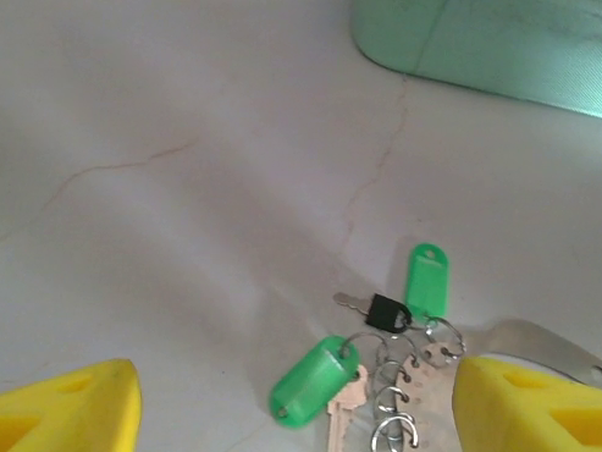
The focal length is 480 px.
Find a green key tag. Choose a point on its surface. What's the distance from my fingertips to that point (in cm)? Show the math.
Where the fingertips would meet: at (296, 383), depth ~ 9.4 cm
Green key tag: at (303, 393), depth ~ 21.3 cm
Forward = object depth - fingertip depth = 21.3 - 9.4 = 11.9 cm
Right of the fingertips ~ 0.5 cm
Down from the fingertips ~ 4.9 cm
Distance = sqrt(forward**2 + right**2 + down**2) = sqrt(11.9**2 + 0.5**2 + 4.9**2) = 12.9 cm
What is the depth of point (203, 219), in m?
0.26
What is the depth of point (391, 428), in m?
0.22
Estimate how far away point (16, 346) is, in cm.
21.4
